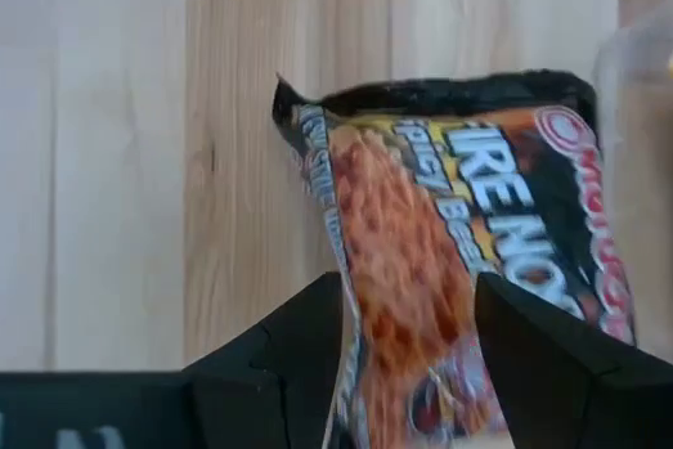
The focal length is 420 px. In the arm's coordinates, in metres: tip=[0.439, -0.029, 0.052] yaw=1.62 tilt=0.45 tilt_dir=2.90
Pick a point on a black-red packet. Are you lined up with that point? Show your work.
Black-red packet: pixel (471, 243)
Spot straight below the gripper: (407, 287)
Error right in the picture: about 0.021 m
Error up in the picture: about 0.013 m
Picture right, in the arm's axes = (cos(yaw), sin(yaw)) = (cos(1.62), sin(1.62)) = (-0.049, 0.999)
Picture up, in the arm's axes = (-sin(yaw), cos(yaw)) = (-0.999, -0.049)
Move = error right * picture right + error up * picture up = 0.021 * (-0.049, 0.999) + 0.013 * (-0.999, -0.049) = (-0.014, 0.020) m
Target = tip + move = (0.439, -0.029) + (-0.014, 0.020) = (0.425, -0.009) m
Length of the move = sqrt((-0.014)^2 + 0.020^2) = 0.024 m
Lined up (within 0.02 m)? 0.024 >= 0.02, so no
